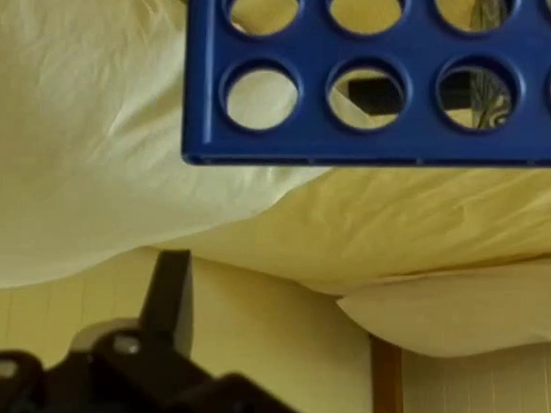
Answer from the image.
distance camera the point at (101, 275)
1.57 m
Which lies at a shorter distance from the camera: the point at (45, 405) or the point at (236, 302)?
the point at (45, 405)
What is the depth value of the point at (21, 64)?
0.48 m
At what distance from the camera does the point at (452, 255) appear?
1.44 m
does the point at (243, 231) sit further than 0.7 m away from the lens
yes
